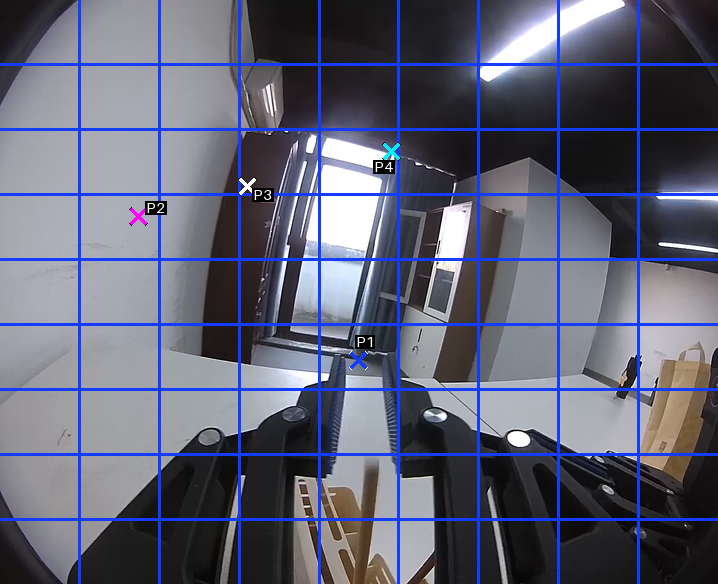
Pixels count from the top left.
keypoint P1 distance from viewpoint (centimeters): 300
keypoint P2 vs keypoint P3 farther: keypoint P3
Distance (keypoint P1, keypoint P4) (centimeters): 239
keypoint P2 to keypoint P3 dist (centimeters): 117
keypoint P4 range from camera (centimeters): 279
